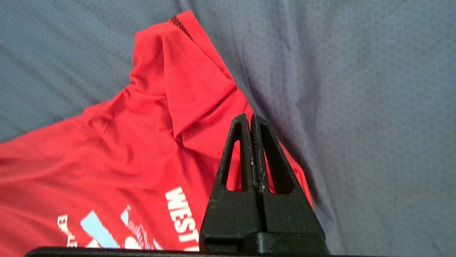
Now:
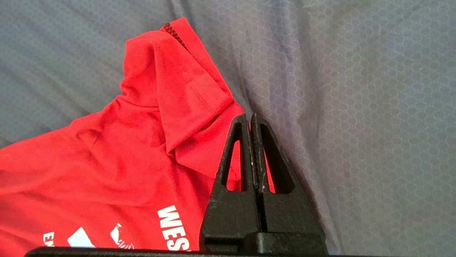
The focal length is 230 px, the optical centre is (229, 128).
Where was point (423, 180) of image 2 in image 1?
[413, 160]
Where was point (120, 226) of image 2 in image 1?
[130, 208]
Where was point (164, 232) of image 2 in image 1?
[171, 213]
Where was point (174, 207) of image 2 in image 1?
[180, 189]
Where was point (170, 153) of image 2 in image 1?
[177, 138]
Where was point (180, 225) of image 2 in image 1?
[186, 206]
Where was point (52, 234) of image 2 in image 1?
[65, 217]
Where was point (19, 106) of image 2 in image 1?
[32, 98]
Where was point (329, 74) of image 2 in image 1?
[325, 62]
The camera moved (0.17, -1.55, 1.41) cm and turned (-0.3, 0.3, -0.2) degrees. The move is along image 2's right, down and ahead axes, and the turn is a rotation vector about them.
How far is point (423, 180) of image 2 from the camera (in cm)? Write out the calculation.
Match in image 1: (413, 160)
Lens distortion: small
With the camera's turn undone = (413, 160) rotated by (0.3, -0.3, 0.2) degrees = (411, 159)
Disparity in y = 159 - 180 = -21 px
Pixels from centre = 159 - 128 = 31 px
Depth = (focal length · move down - pixels from centre · move ahead) / disparity = (230 · (-1.55) - 31 · 1.41) / (-21) = (-356.5 - 43.71) / (-21) = -400.21 / (-21) = 19.1 cm
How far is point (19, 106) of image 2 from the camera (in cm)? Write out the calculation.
Match in image 1: (32, 98)
Lens distortion: small
With the camera's turn undone = (32, 98) rotated by (0.3, -0.3, 0.2) degrees = (30, 96)
Disparity in x = 30 - 19 = 11 px
Pixels from centre = 30 - 229 = -199 px
Depth = (focal length · move right - pixels from centre · move ahead) / disparity = (230 · 0.17 - (-199) · 1.41) / 11 = (39.1 - (-280.59)) / 11 = 319.69 / 11 = 29.1 cm
